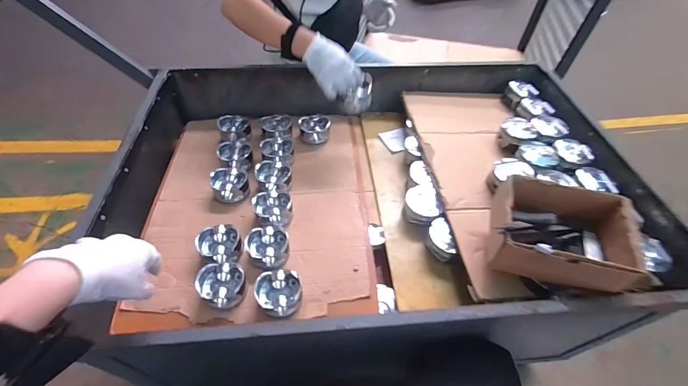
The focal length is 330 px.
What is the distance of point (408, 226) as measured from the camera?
2.489 feet

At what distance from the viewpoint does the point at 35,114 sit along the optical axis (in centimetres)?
154.0

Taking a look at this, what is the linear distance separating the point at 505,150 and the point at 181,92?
34.74 inches

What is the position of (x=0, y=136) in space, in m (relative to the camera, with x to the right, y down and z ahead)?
(-1.576, -0.258, 1.499)

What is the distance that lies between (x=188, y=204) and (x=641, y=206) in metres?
0.980

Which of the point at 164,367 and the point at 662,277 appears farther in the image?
the point at 164,367

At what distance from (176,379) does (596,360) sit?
1633 millimetres

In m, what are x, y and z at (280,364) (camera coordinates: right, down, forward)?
(-0.199, 0.537, 1.021)

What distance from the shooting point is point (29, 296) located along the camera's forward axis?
272 millimetres

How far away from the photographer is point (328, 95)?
2.493ft

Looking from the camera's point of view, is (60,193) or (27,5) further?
(60,193)

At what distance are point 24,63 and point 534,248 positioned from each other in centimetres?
199.7

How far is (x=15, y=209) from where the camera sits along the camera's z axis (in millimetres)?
1370

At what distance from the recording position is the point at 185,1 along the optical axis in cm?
191.2

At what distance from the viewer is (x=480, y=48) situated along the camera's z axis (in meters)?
1.970

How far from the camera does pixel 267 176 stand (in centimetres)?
79.8

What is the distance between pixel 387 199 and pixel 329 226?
158 millimetres

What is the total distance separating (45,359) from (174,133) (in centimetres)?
74.2

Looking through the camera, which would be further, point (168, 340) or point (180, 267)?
point (180, 267)

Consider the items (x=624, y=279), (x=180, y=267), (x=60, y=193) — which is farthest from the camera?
(x=60, y=193)

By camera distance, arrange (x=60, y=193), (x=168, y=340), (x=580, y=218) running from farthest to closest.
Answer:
(x=60, y=193) → (x=580, y=218) → (x=168, y=340)

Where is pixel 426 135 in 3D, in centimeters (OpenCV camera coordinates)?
(21.5, -14.9, 84.7)

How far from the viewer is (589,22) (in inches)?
47.32
